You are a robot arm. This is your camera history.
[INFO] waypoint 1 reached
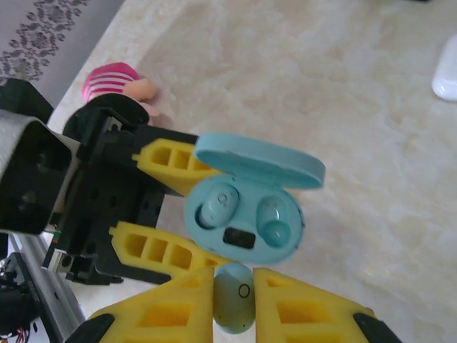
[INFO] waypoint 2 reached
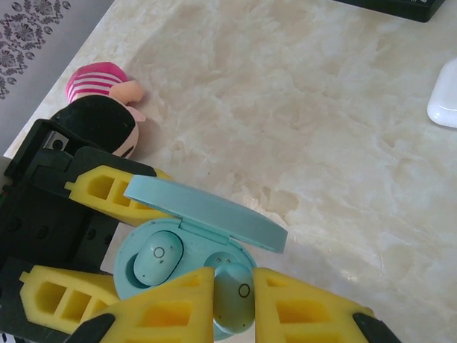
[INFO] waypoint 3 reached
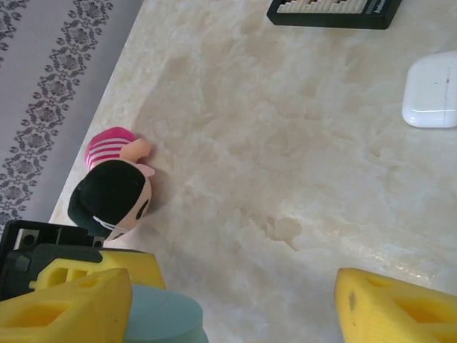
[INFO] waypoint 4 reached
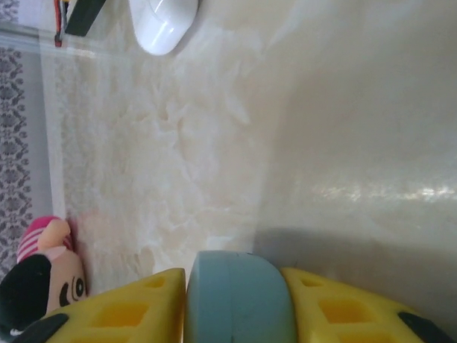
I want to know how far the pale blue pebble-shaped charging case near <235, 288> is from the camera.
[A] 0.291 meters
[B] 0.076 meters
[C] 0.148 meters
[B]

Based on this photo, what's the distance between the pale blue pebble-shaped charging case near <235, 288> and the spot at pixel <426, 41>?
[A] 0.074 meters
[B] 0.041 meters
[A]

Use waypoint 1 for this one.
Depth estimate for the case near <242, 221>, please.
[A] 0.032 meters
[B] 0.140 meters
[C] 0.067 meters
[B]

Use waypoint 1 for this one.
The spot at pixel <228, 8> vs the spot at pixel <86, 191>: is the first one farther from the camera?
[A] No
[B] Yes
[B]

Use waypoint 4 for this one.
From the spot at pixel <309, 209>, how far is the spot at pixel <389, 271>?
0.028 meters

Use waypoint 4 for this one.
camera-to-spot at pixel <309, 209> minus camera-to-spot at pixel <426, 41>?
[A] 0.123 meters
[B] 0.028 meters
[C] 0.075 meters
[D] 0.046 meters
[B]

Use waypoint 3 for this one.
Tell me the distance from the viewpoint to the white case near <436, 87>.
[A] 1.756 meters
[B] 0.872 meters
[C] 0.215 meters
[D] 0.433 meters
[C]

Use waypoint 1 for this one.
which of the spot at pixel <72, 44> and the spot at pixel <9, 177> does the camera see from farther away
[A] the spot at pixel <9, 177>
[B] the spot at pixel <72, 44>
[B]

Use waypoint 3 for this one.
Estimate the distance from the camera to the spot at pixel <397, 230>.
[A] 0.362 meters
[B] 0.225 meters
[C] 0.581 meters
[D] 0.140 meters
[B]

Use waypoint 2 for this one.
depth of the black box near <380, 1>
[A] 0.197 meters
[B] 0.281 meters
[B]

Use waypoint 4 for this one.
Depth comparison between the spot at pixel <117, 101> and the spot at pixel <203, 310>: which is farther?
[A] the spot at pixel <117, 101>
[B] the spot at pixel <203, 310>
[A]

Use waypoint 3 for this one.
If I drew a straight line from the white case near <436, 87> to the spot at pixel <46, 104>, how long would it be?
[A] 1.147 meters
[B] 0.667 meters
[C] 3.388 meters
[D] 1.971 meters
[B]

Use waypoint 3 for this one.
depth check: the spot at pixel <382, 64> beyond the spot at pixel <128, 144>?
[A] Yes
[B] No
[B]

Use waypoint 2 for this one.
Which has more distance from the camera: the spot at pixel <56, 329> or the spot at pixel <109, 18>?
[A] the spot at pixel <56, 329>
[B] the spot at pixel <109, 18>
[B]

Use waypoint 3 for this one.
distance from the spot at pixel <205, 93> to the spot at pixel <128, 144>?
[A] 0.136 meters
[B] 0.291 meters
[A]

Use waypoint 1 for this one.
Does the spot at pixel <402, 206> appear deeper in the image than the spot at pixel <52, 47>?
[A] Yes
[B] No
[B]

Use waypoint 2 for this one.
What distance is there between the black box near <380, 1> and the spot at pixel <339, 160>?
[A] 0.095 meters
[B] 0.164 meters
[B]

